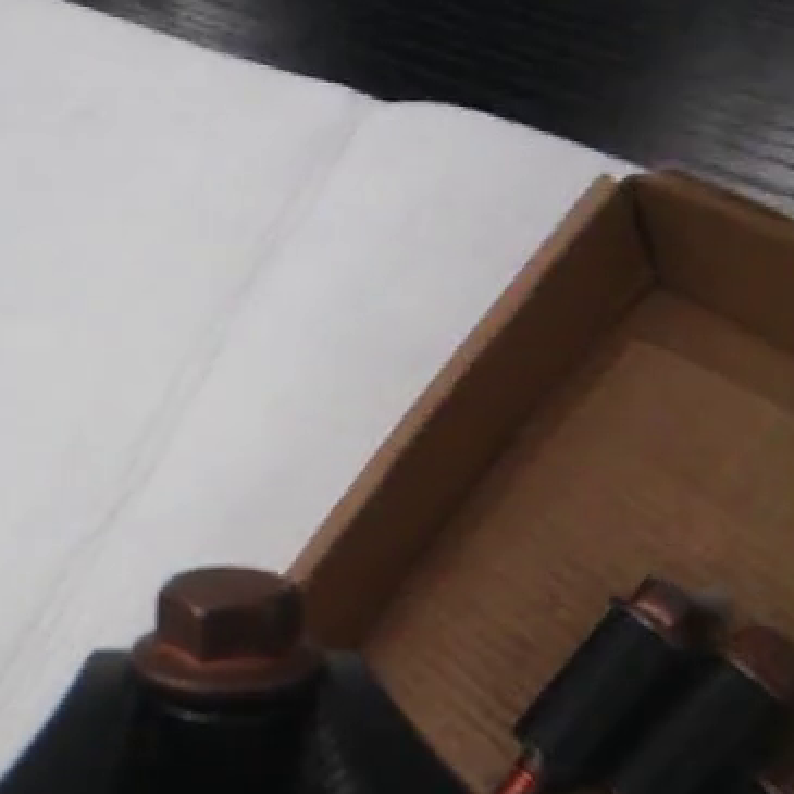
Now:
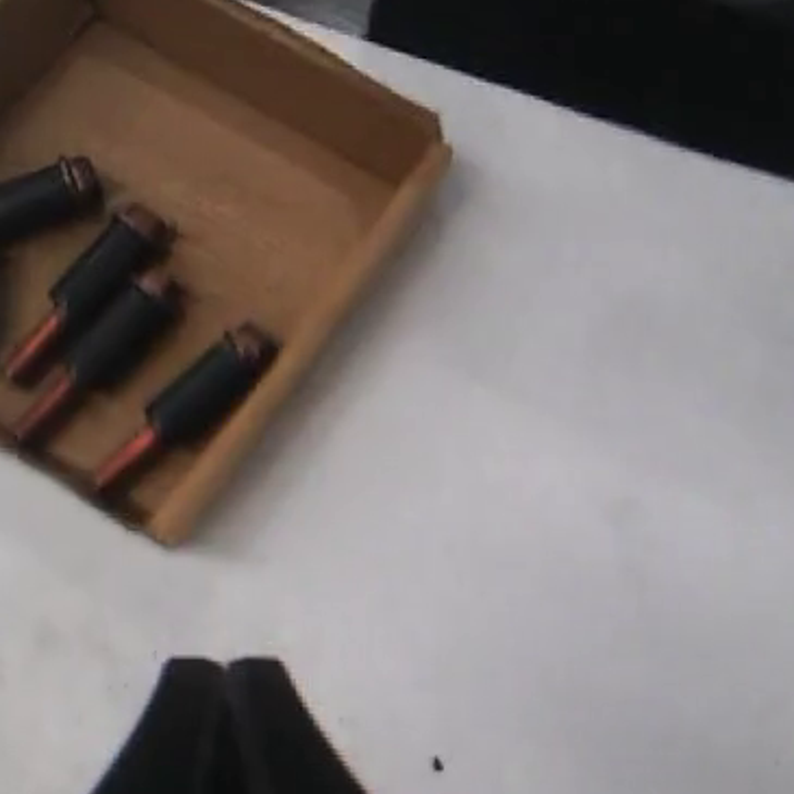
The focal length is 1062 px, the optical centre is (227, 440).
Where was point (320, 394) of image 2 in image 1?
out of view
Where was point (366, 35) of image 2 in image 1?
out of view
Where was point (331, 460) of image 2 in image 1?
out of view
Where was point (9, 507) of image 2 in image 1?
out of view
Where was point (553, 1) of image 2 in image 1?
out of view
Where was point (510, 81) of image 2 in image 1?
out of view
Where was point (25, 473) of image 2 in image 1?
out of view
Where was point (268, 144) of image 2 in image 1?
out of view
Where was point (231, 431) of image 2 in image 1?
out of view
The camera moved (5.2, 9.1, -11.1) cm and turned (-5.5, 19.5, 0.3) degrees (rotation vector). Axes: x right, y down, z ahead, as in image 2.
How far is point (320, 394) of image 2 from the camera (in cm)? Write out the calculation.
Same point in image 1: out of view, so can't triangulate
Estimated depth ~ 34.4 cm
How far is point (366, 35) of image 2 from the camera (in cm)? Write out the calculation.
Same point in image 1: out of view, so can't triangulate
Estimated depth ~ 37.1 cm
